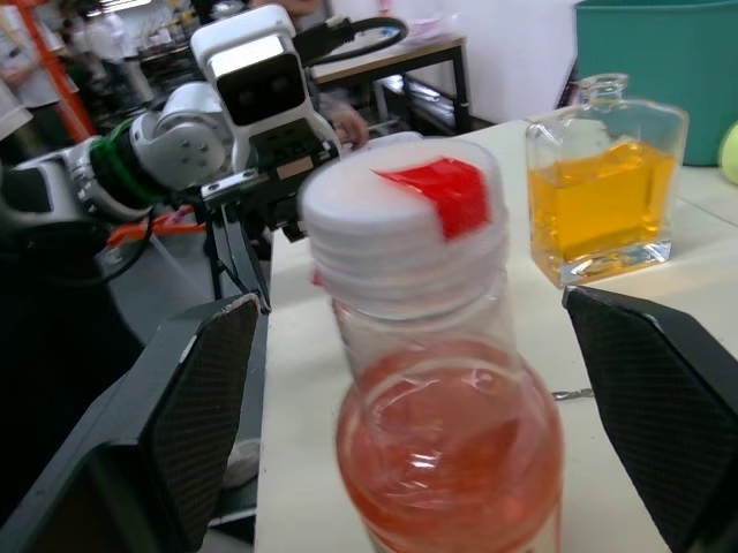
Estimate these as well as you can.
Calculate the distance from the point at column 701, row 219 to the point at column 245, row 313.
A) 42.4 centimetres B) 152.4 centimetres C) 80.4 centimetres
Answer: A)
distance from camera to the point at column 245, row 313?
A) 18.2 centimetres B) 9.2 centimetres C) 36.3 centimetres
Answer: B)
distance from camera to the point at column 572, row 150?
A) 30.1 centimetres B) 52.6 centimetres
Answer: A)
Using depth, how far is the point at column 663, row 116 from the point at column 572, row 150?
A) 6.0 centimetres B) 9.6 centimetres C) 3.8 centimetres
Answer: A)
Find the distance between the point at column 663, row 116 and the camera.
A) 58.8 centimetres B) 29.0 centimetres
Answer: B)
